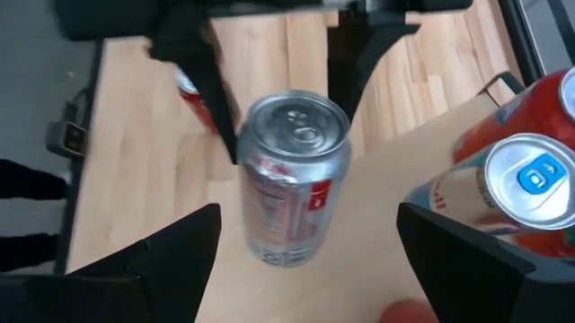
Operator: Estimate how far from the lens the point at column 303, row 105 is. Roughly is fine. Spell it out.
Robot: Sixteen centimetres
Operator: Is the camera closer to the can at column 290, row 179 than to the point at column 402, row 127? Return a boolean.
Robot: True
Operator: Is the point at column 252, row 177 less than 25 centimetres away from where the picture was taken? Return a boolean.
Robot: True
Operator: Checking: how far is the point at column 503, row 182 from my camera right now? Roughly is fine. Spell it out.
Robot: Fifteen centimetres
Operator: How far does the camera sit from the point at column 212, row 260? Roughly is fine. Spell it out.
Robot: Ten centimetres
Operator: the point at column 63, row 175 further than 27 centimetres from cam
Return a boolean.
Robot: True
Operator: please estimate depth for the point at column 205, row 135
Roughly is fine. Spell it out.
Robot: Forty-seven centimetres
